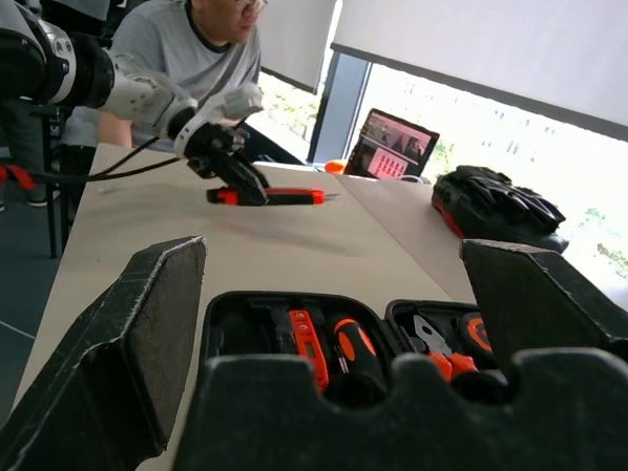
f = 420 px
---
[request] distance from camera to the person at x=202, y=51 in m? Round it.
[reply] Roughly 1.00 metres.
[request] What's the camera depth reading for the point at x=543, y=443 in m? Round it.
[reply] Roughly 0.04 metres.
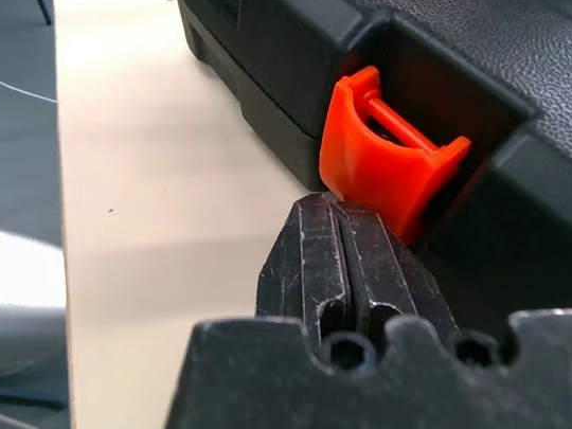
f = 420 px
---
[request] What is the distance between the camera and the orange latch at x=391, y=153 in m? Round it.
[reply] Roughly 0.07 metres.
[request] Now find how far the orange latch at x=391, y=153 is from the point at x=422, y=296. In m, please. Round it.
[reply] Roughly 0.03 metres.
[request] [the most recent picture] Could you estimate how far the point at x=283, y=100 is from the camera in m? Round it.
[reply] Roughly 0.10 metres.
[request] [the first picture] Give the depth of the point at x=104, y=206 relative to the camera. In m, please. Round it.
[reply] Roughly 0.43 metres.
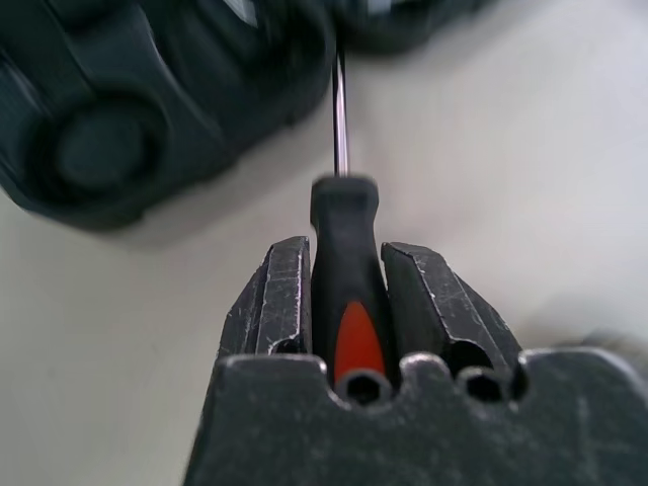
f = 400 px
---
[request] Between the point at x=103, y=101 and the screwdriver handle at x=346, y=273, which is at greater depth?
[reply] The point at x=103, y=101.
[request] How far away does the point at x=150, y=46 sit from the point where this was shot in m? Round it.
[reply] Roughly 0.15 metres.
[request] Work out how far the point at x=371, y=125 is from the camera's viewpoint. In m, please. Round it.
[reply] Roughly 0.14 metres.
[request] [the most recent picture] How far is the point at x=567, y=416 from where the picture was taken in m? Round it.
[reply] Roughly 0.05 metres.
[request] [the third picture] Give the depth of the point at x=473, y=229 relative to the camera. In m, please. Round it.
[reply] Roughly 0.13 metres.
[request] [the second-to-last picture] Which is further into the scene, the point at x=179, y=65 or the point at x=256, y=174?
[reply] The point at x=179, y=65.
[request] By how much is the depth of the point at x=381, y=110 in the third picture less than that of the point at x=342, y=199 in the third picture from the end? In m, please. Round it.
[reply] 0.51 metres.
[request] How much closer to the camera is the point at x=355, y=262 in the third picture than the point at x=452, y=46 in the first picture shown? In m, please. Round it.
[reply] 0.83 metres.
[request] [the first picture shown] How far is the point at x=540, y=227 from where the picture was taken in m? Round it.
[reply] Roughly 0.57 metres.
